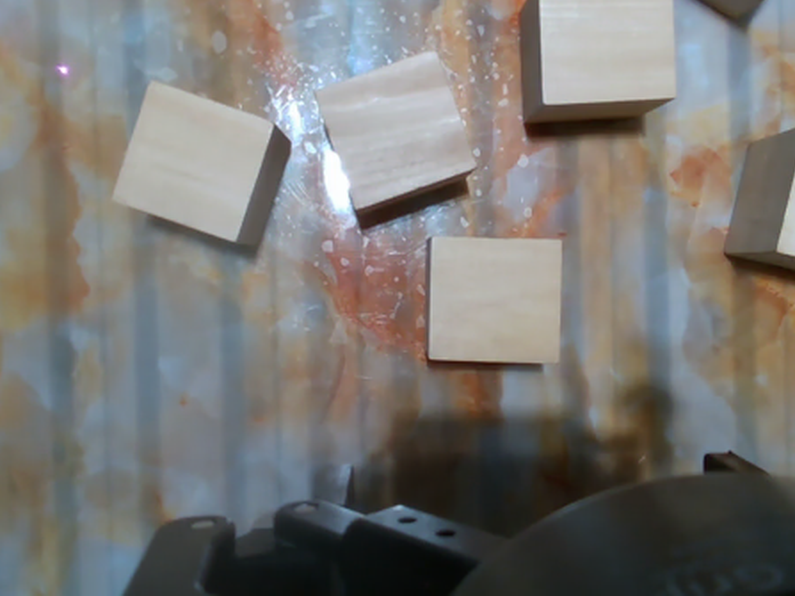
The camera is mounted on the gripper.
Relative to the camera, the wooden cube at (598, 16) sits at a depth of 36.7 cm.
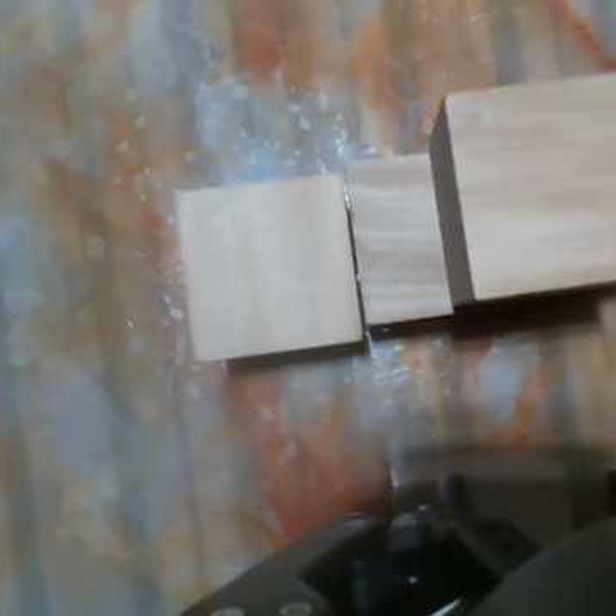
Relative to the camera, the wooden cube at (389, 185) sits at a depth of 27.1 cm.
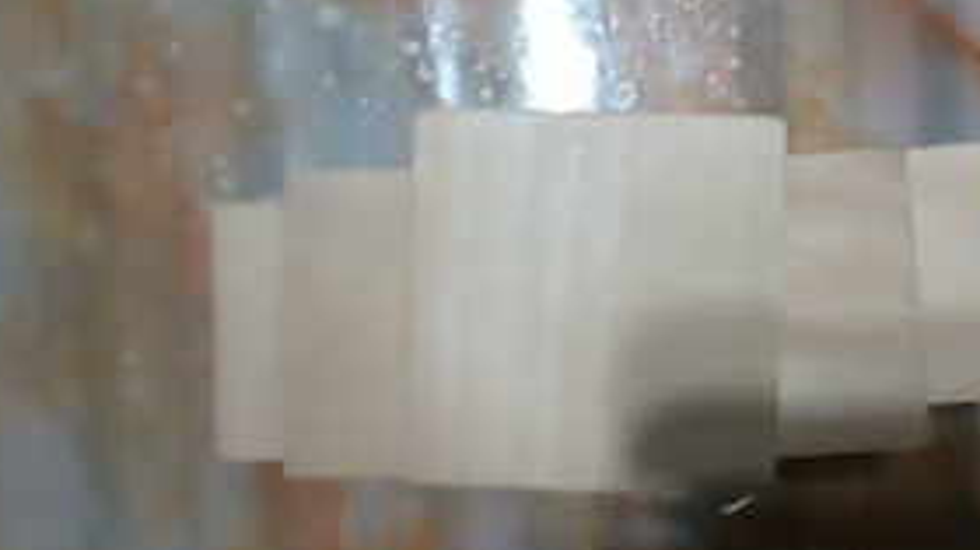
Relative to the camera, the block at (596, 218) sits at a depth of 24.9 cm.
